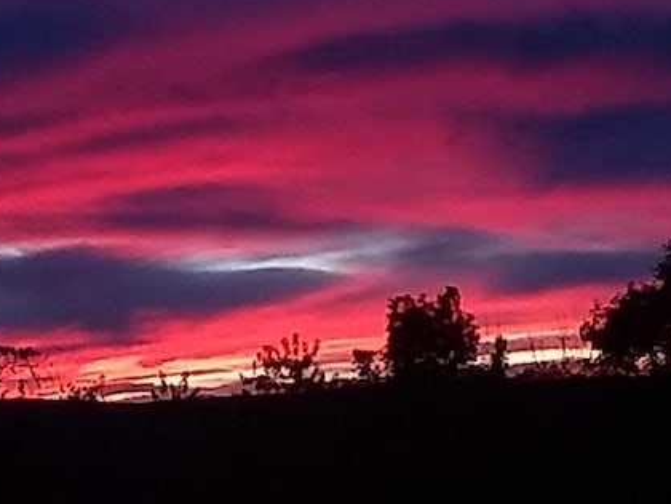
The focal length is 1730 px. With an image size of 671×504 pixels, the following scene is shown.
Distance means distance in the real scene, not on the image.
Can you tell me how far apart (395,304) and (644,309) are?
36.1ft

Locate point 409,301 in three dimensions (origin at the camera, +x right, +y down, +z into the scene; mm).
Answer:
(2052, 1368, 47746)

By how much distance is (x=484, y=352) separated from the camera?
118 ft

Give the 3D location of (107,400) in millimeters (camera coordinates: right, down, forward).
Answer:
(-2148, 1402, 16345)

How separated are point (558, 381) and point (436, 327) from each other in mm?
30363

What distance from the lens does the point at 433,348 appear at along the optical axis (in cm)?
4601

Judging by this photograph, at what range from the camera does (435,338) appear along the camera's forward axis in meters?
47.1

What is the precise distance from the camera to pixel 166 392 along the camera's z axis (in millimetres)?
21873

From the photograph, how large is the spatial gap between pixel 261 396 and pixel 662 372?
446 cm

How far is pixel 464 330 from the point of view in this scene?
46468 mm

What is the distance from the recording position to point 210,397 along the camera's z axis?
647 inches

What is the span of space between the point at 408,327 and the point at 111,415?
32778 mm

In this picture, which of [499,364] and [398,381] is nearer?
[398,381]

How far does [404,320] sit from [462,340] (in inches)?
128

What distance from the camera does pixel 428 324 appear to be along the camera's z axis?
4798 centimetres

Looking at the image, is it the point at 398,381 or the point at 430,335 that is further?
the point at 430,335

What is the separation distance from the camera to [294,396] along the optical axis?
16431 millimetres

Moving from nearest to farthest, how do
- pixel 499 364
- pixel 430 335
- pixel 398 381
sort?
pixel 398 381
pixel 499 364
pixel 430 335

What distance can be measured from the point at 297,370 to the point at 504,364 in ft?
30.8

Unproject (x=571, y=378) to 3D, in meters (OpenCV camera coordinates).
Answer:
(2.44, 1.31, 17.89)

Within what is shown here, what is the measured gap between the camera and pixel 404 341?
47.7m

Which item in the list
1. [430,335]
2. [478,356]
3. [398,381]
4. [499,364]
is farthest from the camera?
[430,335]
